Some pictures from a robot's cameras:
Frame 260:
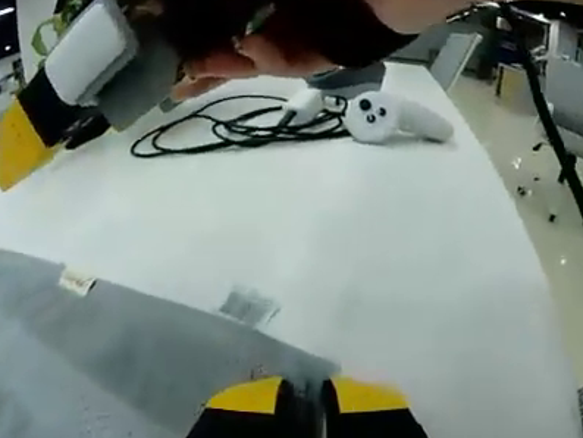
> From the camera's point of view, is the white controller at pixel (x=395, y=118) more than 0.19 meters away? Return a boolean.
True
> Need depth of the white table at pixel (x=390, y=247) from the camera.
Depth: 0.196 meters.
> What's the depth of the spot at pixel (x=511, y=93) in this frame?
Somewhere near 4.123 meters.
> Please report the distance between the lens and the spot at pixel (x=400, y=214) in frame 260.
Looks like 0.227 meters.
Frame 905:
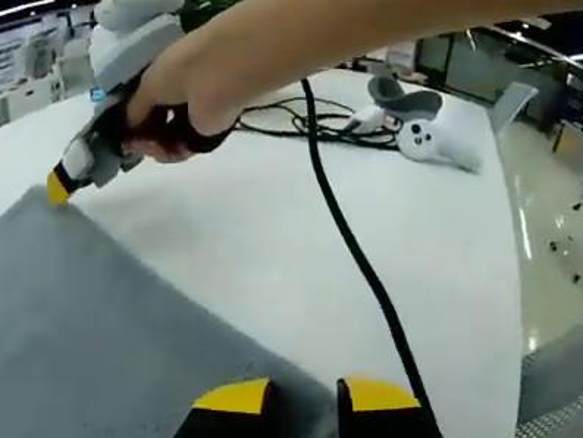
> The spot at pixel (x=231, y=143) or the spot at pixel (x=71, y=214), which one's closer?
The spot at pixel (x=71, y=214) is nearer.
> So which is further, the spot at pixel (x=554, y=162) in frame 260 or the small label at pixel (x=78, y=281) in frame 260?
I'd go with the spot at pixel (x=554, y=162) in frame 260.
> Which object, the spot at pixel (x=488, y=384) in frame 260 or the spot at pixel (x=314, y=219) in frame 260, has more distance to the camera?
The spot at pixel (x=314, y=219) in frame 260, it's more distant.
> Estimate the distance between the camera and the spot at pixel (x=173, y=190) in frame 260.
0.279 meters, roughly.
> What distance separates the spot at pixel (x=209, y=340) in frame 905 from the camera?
0.160 meters from the camera.
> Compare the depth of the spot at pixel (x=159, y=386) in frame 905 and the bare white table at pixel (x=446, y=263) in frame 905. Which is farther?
I'd go with the bare white table at pixel (x=446, y=263) in frame 905.
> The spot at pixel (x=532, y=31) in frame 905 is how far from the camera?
Its depth is about 3.789 meters.
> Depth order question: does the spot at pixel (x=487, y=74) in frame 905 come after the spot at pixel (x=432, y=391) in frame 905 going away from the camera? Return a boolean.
True
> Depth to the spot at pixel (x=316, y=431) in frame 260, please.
0.098 meters or so.
